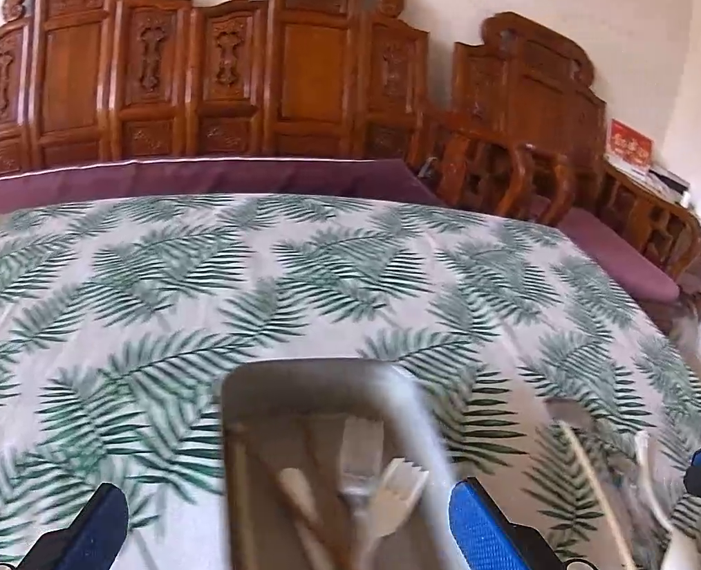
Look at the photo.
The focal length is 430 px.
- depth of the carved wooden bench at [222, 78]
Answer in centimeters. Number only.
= 107.4
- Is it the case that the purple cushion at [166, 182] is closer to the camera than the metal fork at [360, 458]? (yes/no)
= no
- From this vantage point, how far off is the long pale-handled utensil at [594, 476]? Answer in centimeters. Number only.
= 28.3
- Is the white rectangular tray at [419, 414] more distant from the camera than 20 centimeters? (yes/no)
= yes
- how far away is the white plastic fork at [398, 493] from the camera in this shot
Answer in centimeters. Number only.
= 23.0
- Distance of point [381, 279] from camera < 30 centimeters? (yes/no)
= no
